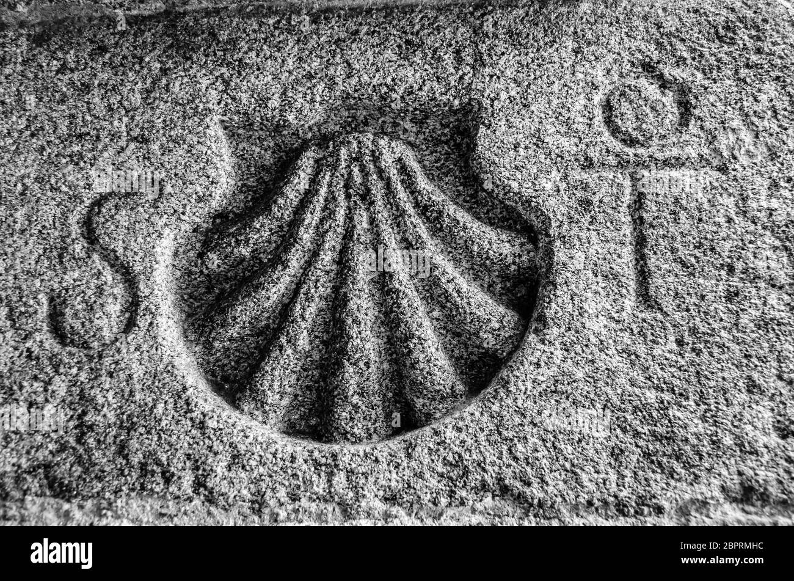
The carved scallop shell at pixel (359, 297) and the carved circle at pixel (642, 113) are 19.6 centimeters apart.
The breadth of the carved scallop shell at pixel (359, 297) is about 19.6 centimeters.
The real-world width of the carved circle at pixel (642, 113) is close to 4.7 centimeters.
